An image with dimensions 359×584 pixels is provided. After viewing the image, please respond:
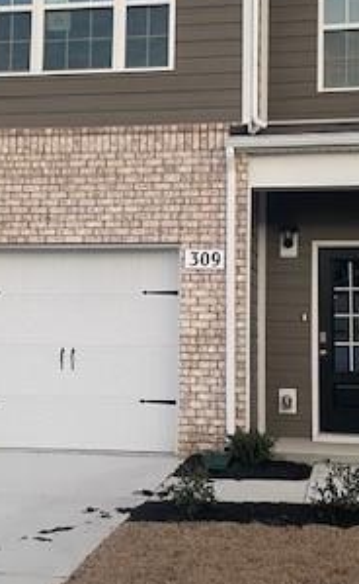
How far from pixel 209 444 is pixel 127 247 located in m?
2.25

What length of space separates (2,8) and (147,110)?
2.07 m

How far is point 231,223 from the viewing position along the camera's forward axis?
32.0 ft

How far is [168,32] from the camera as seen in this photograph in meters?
10.0

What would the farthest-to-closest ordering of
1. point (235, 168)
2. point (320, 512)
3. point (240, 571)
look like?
point (235, 168) > point (320, 512) > point (240, 571)

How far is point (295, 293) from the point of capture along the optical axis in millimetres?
10831

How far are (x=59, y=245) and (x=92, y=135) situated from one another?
1235mm

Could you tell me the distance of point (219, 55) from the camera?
9.88 m

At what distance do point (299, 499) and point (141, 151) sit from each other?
13.5 feet

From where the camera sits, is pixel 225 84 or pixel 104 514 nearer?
pixel 104 514

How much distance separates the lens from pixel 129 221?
999cm

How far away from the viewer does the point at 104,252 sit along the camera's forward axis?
10.3 metres

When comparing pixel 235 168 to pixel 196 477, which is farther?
pixel 235 168

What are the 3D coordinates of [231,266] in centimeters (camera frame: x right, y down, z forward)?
(53, -26, 968)

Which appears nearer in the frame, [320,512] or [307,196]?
[320,512]

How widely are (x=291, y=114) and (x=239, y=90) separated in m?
1.20

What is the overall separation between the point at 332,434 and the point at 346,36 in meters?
4.59

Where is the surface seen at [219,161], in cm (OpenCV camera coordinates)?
(42, -137, 981)

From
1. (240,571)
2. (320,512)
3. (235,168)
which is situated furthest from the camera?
(235,168)

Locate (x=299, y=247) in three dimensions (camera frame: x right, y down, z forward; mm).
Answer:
(1391, -522, 10847)

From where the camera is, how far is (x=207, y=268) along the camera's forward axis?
32.1 ft

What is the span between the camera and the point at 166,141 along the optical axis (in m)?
9.96

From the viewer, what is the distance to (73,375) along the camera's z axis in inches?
403
